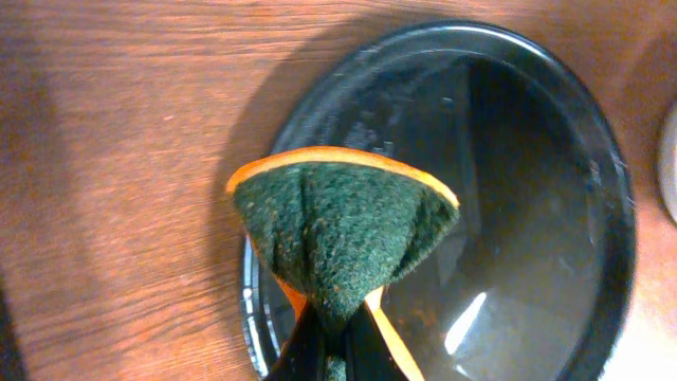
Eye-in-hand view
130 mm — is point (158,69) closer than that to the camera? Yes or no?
no

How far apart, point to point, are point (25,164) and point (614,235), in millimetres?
around 467 mm

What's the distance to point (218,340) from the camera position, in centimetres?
around 22.2 cm

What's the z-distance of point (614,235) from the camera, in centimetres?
around 33.0 cm

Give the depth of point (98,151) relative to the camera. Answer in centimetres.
around 20.1 cm

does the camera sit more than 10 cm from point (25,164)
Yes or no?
yes

